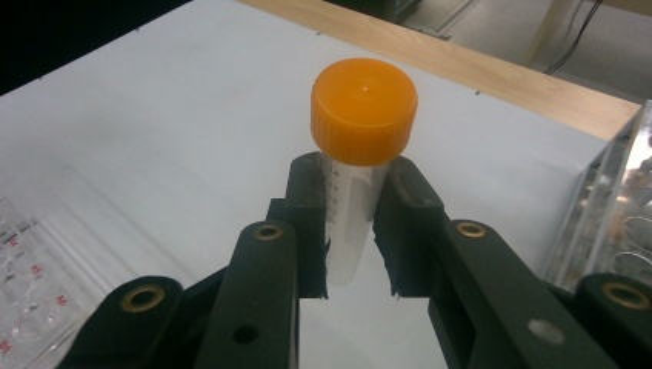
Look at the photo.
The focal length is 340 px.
How far does the camera sit from the spot at pixel (x=354, y=231)?
(A) 4.3 centimeters (B) 8.6 centimeters (C) 17.1 centimeters (D) 2.2 centimeters
(B) 8.6 centimeters
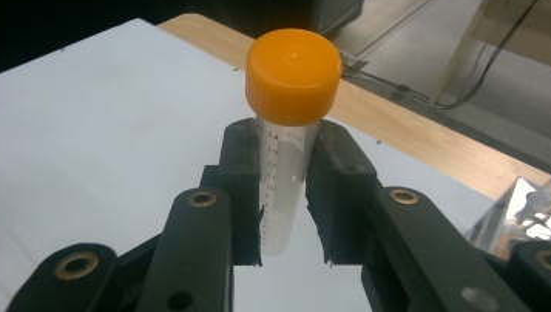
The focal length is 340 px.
How far does the camera sit from the orange cap near (x=292, y=64)?
(A) 6.2 centimeters (B) 3.4 centimeters
(A) 6.2 centimeters
